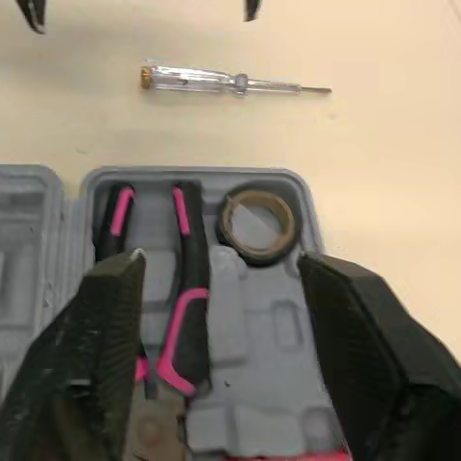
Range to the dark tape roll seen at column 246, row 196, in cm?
Depth: 20.1 cm.
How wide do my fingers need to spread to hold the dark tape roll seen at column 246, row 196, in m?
0.043 m wide.
